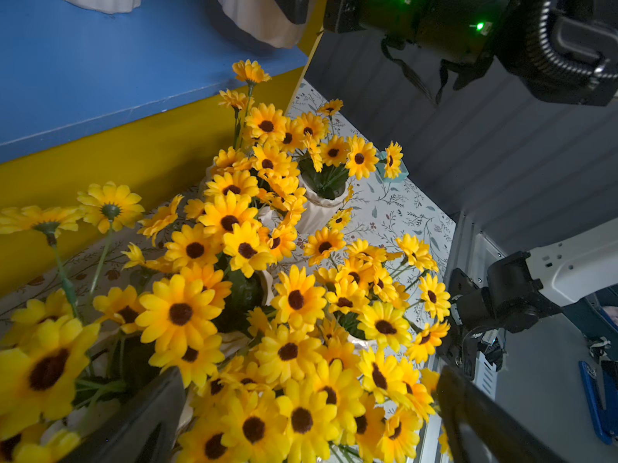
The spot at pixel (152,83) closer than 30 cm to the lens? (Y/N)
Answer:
Y
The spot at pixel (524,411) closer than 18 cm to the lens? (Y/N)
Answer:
N
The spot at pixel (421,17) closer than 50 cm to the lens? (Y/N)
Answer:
Y
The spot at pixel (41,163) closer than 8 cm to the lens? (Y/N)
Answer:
N
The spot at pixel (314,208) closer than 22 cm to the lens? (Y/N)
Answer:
N
